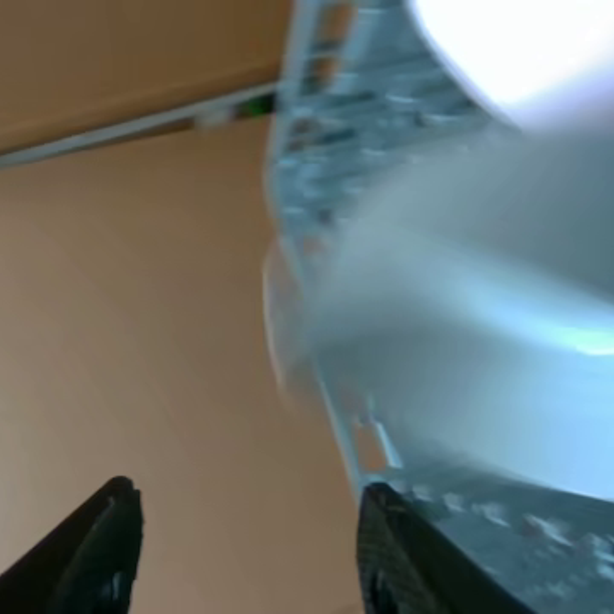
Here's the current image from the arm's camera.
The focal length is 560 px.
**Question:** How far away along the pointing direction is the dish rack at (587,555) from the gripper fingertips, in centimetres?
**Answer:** The gripper's remaining advance to be level with the dish rack at (587,555) is 14.3 cm.

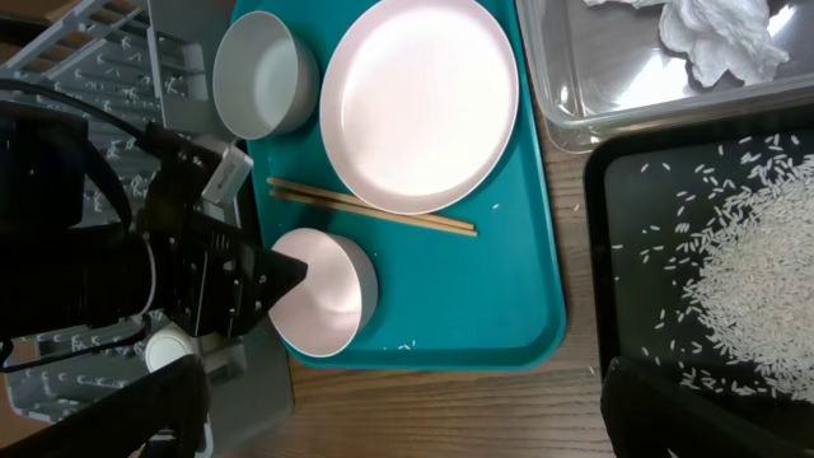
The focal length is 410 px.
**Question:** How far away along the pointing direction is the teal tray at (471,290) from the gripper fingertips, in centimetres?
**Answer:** The gripper's remaining advance to be level with the teal tray at (471,290) is 22.6 cm.

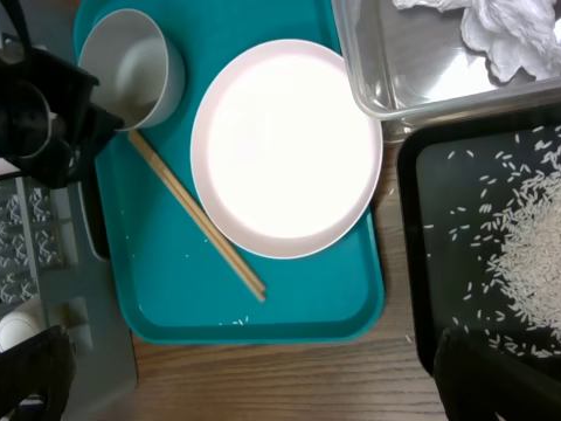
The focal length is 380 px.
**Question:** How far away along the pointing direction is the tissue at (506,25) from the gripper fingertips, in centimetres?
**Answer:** The gripper's remaining advance to be level with the tissue at (506,25) is 18.2 cm.

